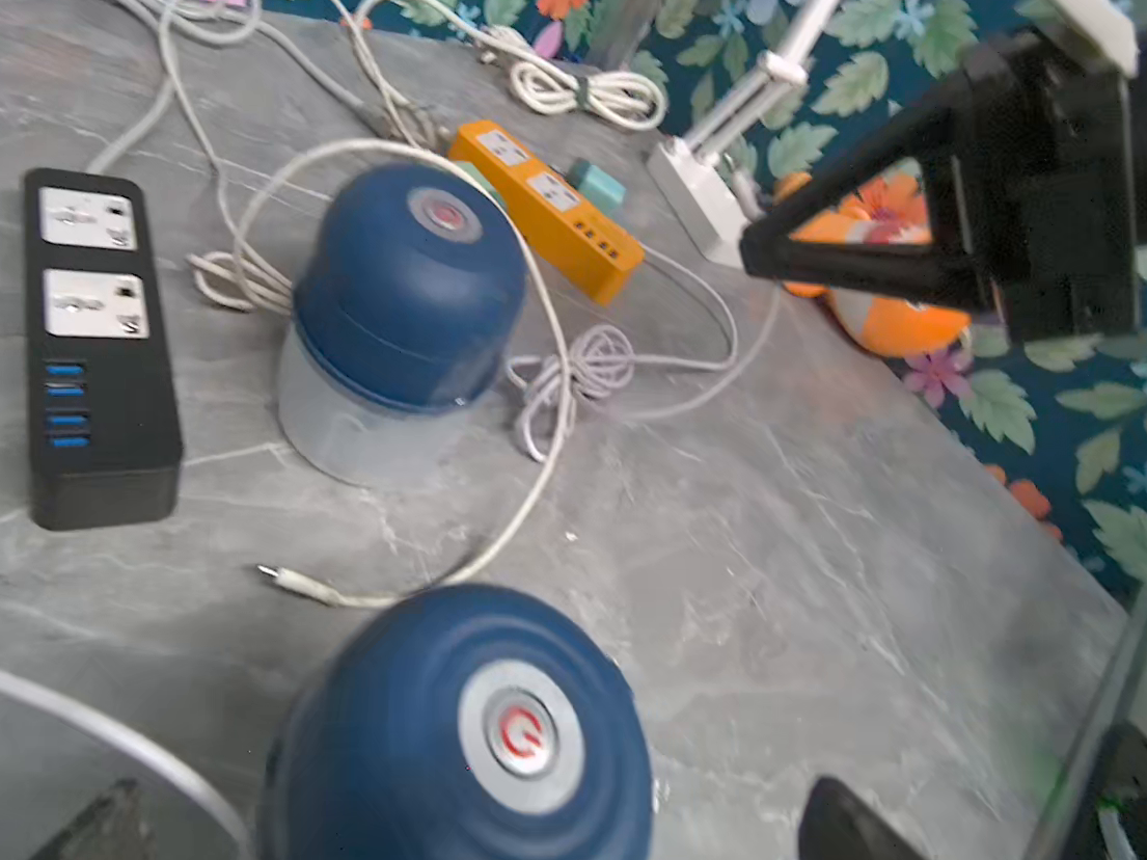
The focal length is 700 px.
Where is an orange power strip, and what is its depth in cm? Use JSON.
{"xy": [568, 230], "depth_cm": 49.0}
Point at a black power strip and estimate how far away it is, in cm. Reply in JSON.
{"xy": [104, 433], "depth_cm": 24.4}
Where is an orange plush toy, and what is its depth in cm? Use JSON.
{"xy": [893, 325], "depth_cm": 60.6}
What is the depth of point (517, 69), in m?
0.666
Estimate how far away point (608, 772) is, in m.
0.153
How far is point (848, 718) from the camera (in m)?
0.354
